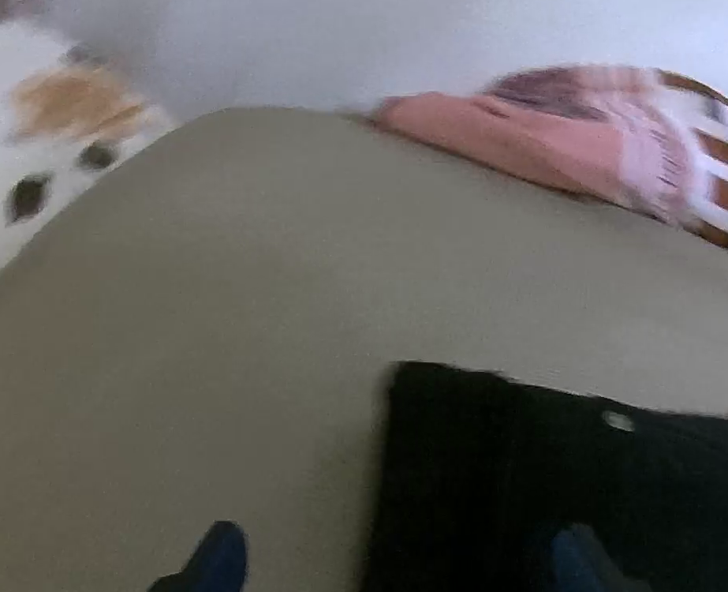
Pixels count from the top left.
1. Say the depth of the pants at pixel 671,535.
It's roughly 6.0 inches from the lens.
2. Between the beige table at pixel 207,338 and the pants at pixel 671,535, what's the distance?
Around 10.0 inches.
3. What distance separates the small round metal button at pixel 616,422 from the camera?
7.4 inches from the camera.
4. Is the beige table at pixel 207,338 or point 264,415 the nearer one?
Point 264,415, by the look of it.
5. Distance from camera: which is greater, point 588,342 or point 333,524?
Point 588,342 is further away.
